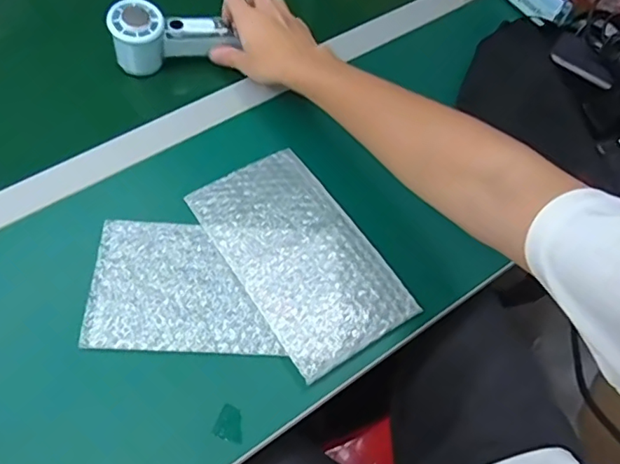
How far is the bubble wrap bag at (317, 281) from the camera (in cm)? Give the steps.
Edge pixels: (242, 167), (362, 351)
True size: about 20.5 cm
Size in the image = sqrt((362 - 242)^2 + (351 - 167)^2) = 220 px
Focal length: about 530 px
Depth = focal length * true size / size in the image = 530 * 20.5 / 220 = 49.4 cm
